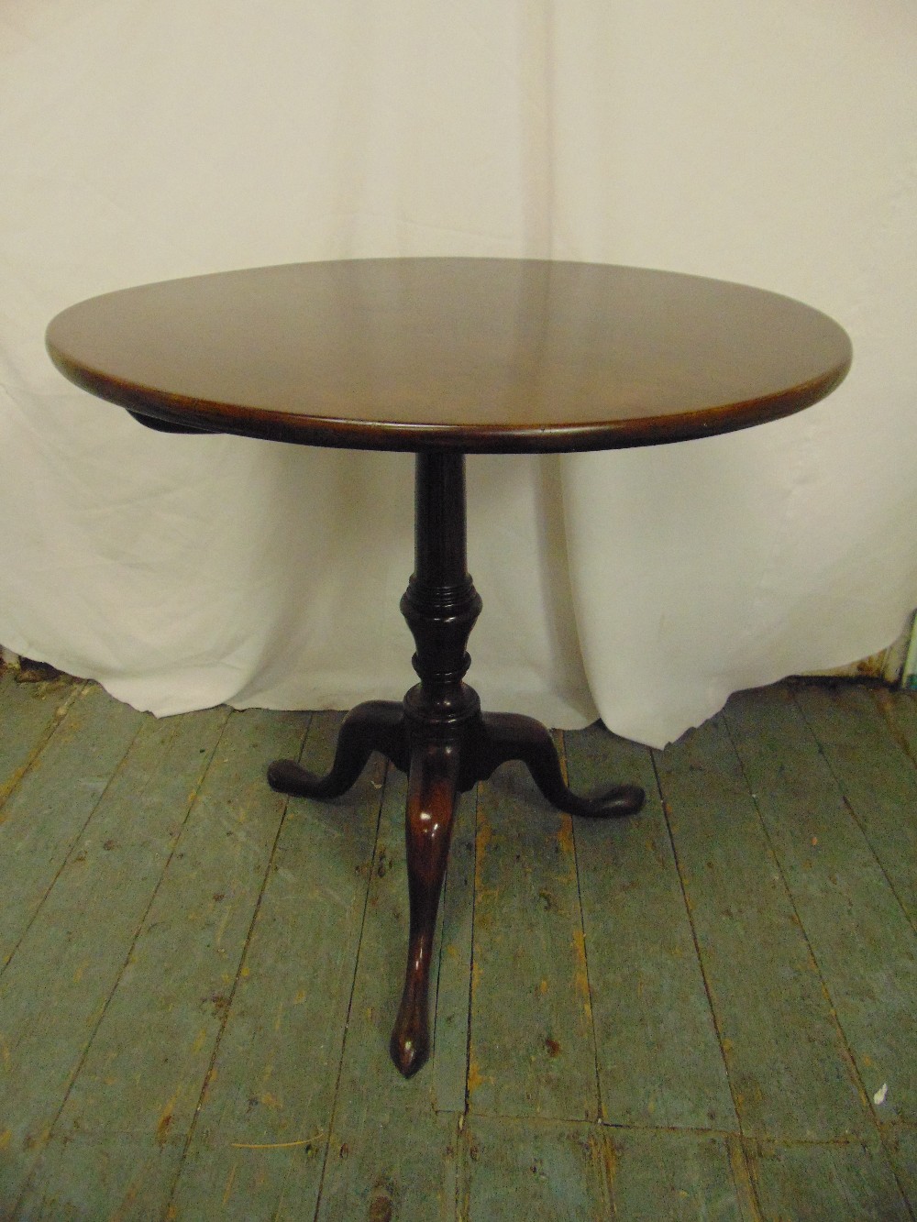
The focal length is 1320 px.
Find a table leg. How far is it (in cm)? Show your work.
Location: (439, 734)
Opposite edges: (414, 1072), (449, 451)
Span in the image = √((449 − 414)² + (1072 − 451)²) = 622 px
Actual span ≈ 72.9 cm
Distance = focal length × actual span / span in the image = 1320 × 72.9 / 622 = 154.7 cm
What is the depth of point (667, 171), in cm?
165.6
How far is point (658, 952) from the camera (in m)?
1.58
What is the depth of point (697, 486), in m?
1.84
